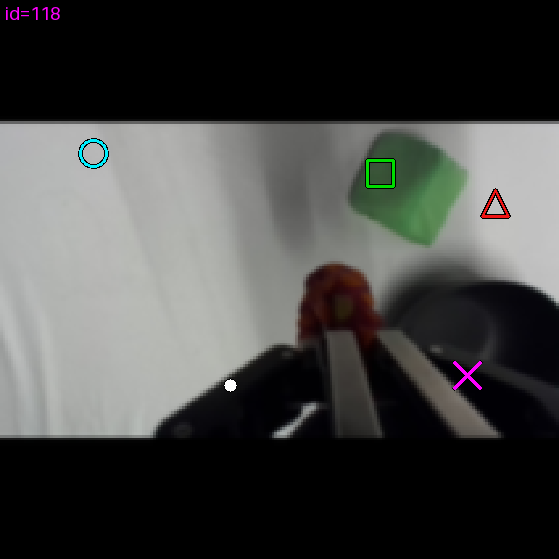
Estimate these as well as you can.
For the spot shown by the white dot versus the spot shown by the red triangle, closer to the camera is the spot shown by the white dot.
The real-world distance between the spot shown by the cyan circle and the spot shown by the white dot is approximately 0.32 m.
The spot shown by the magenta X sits 0.10 m from the camera.
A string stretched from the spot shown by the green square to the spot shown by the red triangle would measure 0.13 m.
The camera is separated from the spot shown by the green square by 0.29 m.
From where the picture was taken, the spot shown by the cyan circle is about 0.31 m away.
